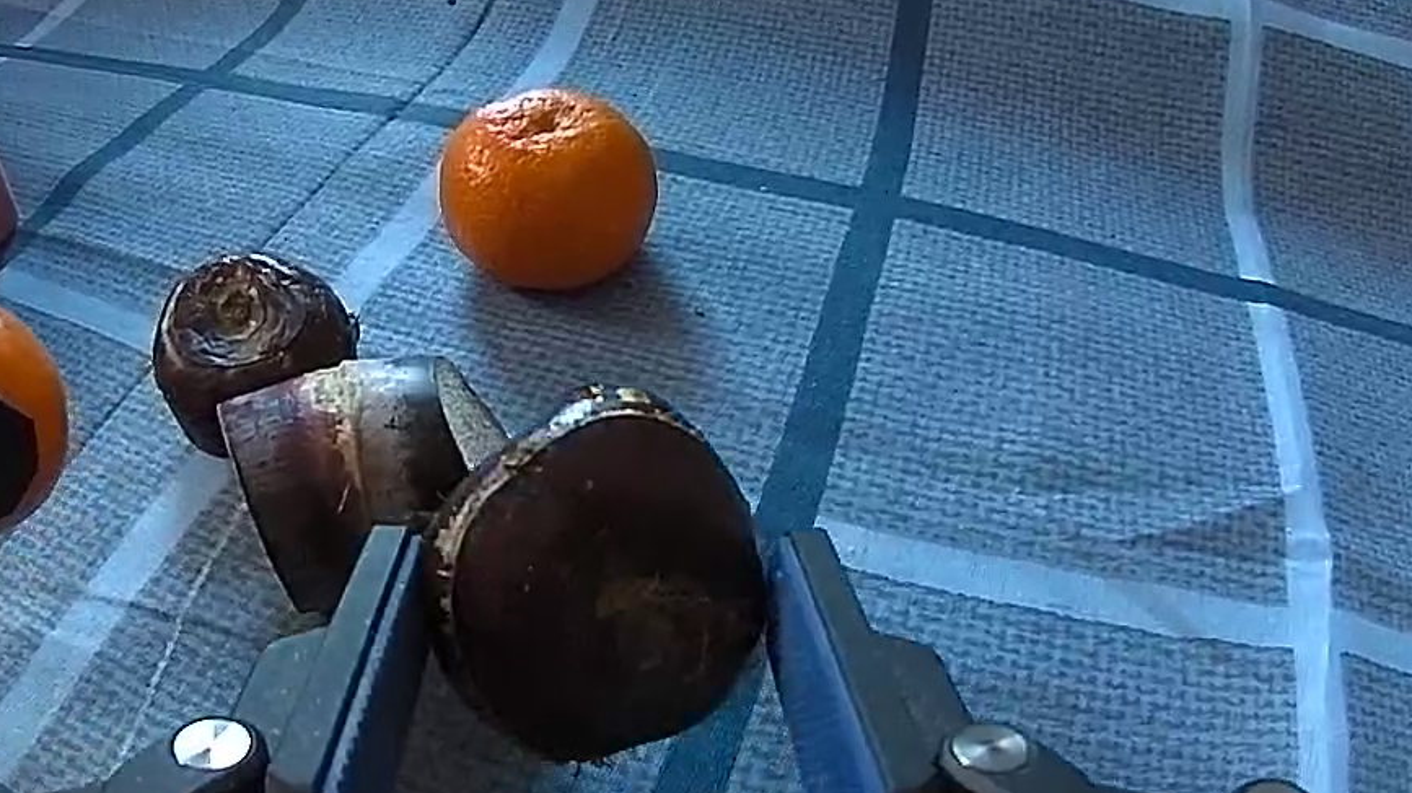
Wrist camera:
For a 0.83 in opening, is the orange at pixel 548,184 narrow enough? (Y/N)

N.

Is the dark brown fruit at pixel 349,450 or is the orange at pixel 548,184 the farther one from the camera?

orange

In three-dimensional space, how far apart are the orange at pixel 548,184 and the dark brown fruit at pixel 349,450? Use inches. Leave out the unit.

3.2

